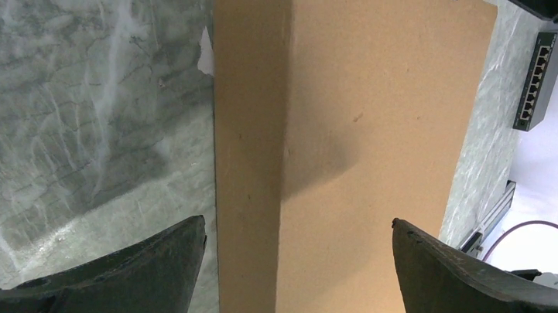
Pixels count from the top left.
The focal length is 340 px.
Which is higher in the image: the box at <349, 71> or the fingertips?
The box at <349, 71>.

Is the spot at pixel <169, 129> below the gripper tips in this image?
No.

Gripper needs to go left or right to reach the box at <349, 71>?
Right.

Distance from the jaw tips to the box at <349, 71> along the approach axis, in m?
0.049 metres.

